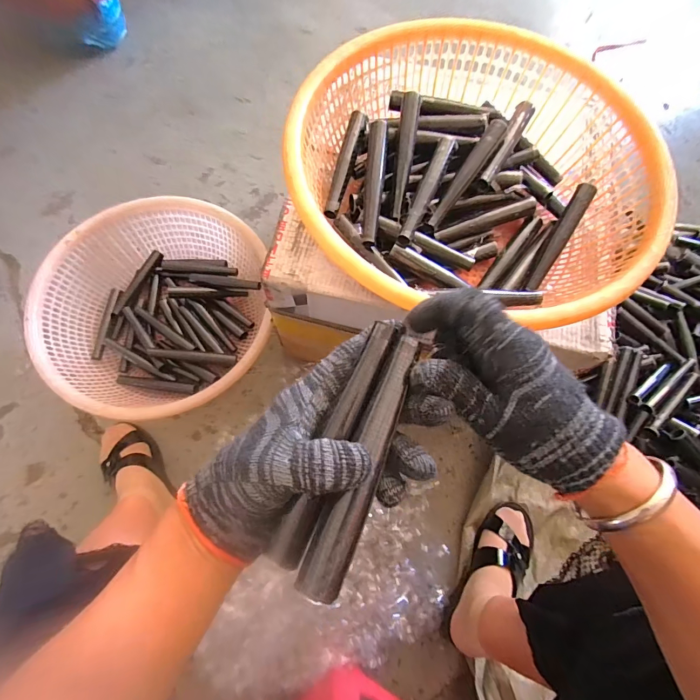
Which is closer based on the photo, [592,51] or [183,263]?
[183,263]

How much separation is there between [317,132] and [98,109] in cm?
81.9

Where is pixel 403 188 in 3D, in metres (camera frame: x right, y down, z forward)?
(0.064, -0.193, 0.447)

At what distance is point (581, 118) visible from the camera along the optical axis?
18.53 inches

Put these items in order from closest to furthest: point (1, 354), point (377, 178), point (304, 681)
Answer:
point (377, 178)
point (304, 681)
point (1, 354)

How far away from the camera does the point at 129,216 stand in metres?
0.706

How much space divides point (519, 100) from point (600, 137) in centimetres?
11.7

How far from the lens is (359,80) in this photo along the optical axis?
0.465m

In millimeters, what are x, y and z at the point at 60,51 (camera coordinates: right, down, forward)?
(-715, -738, 924)

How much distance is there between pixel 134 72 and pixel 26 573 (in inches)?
44.67

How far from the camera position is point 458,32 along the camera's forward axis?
46.3cm

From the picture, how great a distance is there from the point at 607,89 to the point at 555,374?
43.5 centimetres

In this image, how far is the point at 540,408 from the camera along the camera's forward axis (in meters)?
0.200

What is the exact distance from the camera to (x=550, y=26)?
3.522 feet

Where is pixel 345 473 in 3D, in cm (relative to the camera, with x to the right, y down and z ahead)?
(-0.2, 6.2, 18.7)

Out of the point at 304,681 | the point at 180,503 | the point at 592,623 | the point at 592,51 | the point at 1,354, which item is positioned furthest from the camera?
the point at 592,51

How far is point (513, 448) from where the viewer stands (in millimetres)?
215

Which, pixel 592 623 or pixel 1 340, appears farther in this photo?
pixel 1 340

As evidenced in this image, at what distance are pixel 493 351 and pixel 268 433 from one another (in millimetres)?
134

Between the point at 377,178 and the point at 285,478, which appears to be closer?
the point at 285,478

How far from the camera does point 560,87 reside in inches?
18.57

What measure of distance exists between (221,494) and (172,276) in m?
0.668

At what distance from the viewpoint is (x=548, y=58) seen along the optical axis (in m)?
0.461
